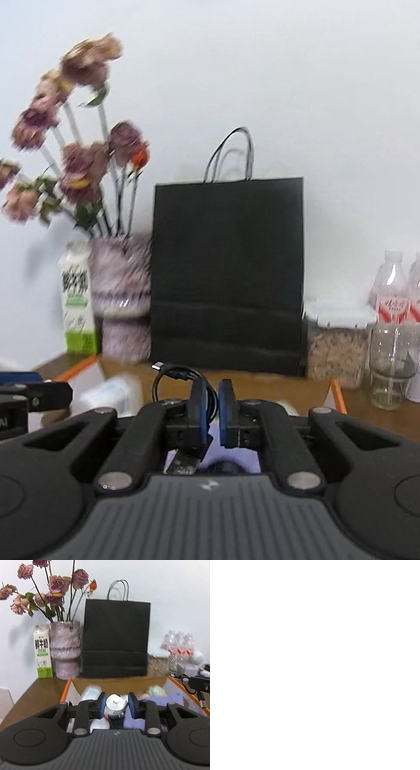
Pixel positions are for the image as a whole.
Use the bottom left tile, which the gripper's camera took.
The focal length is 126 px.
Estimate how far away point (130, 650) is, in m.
0.49
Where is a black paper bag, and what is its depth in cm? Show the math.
Position in the image: (116, 637)
Edge pixels: (83, 627), (148, 631)
Span in pixels = √((148 - 83)² + (631 - 627)²) = 65 px
Actual span ≈ 24.7 cm
Distance from the camera = focal length · actual span / span in pixels = 126 · 24.7 / 65 = 47.9 cm
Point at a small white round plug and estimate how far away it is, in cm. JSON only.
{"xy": [116, 703], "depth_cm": 14.1}
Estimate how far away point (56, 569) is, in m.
0.42
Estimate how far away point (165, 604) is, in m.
0.55
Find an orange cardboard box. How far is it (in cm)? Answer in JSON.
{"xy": [65, 693], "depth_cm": 28.0}
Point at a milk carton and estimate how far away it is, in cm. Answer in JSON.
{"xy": [42, 651], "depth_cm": 46.0}
